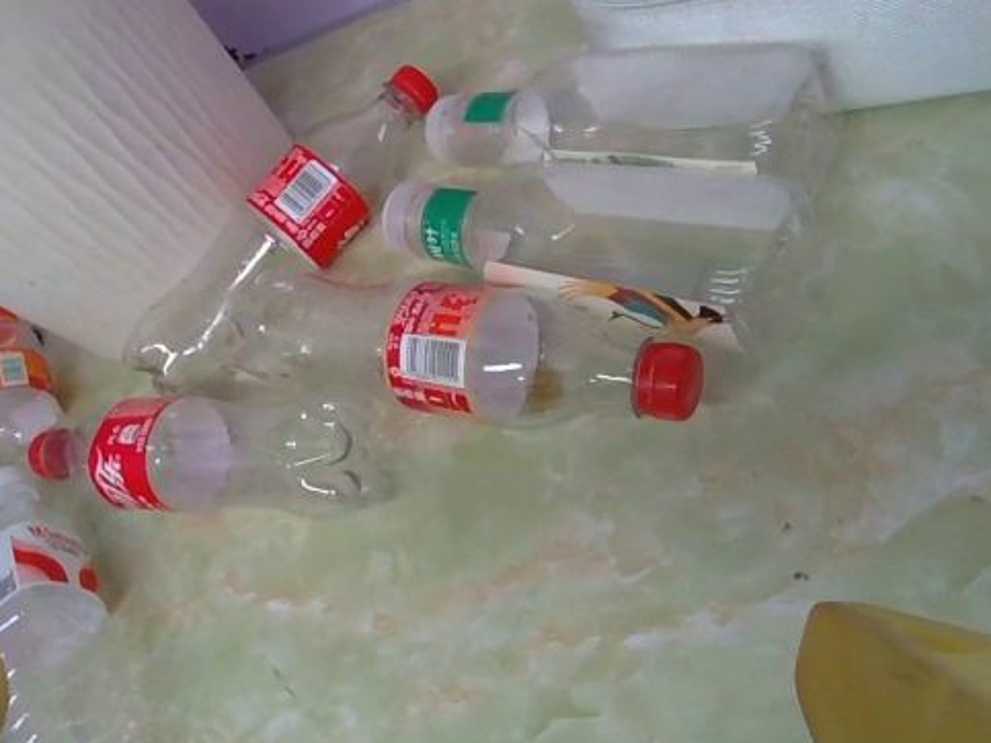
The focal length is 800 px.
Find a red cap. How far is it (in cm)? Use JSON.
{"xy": [667, 370], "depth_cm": 30.1}
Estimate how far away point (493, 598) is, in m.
0.34
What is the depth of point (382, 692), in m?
0.34
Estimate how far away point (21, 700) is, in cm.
45.0
